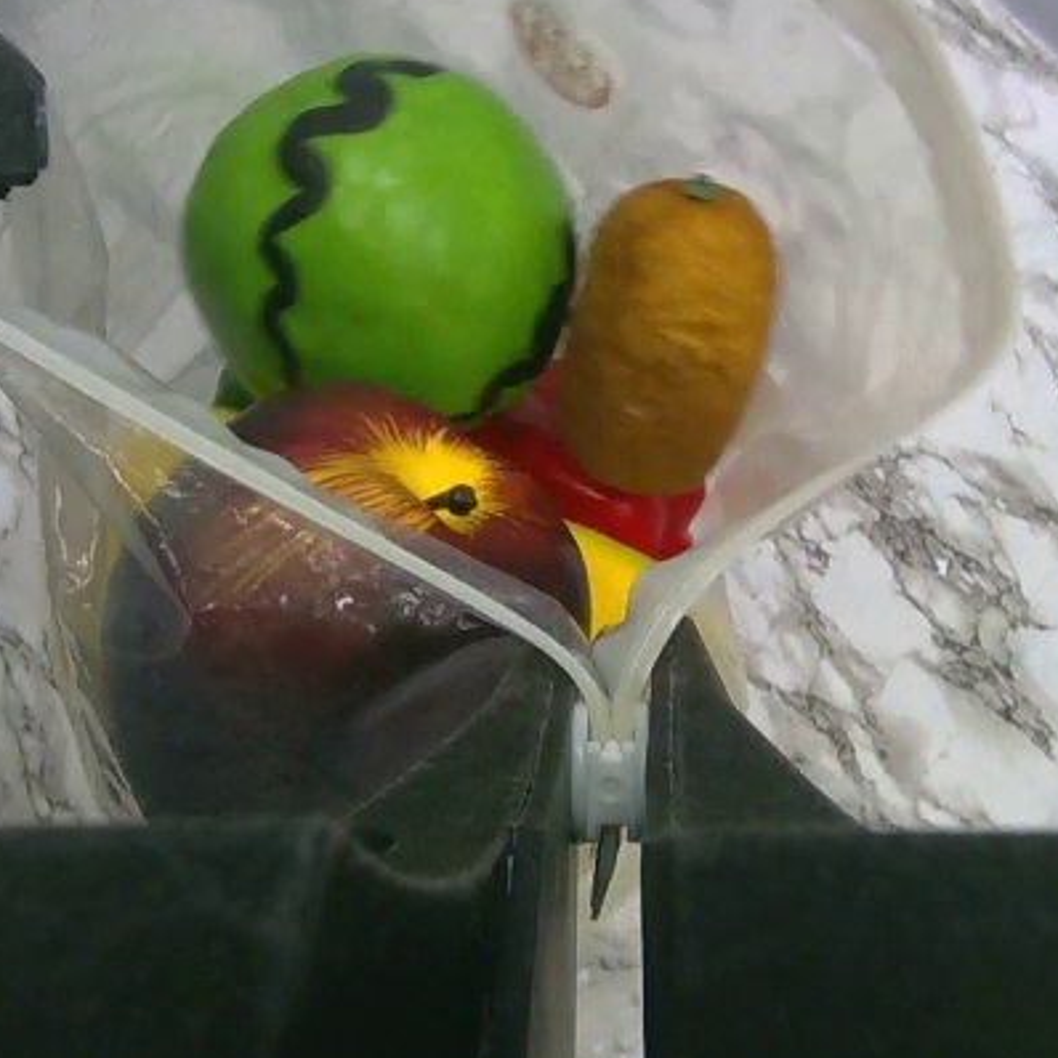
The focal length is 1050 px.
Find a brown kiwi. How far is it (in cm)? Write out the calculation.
Location: (663, 330)
Edge pixels: (629, 489), (706, 180)
Size in the image = sqrt((706 - 629)^2 + (489 - 180)^2) = 318 px
True size ≈ 6.5 cm
Depth = focal length * true size / size in the image = 1050 * 6.5 / 318 = 21.5 cm
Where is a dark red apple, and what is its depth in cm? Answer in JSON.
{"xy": [357, 439], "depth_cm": 16.4}
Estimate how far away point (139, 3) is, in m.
0.470
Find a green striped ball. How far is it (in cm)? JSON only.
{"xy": [378, 232], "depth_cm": 19.1}
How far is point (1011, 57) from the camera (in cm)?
61.2
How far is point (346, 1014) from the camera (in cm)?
3.9
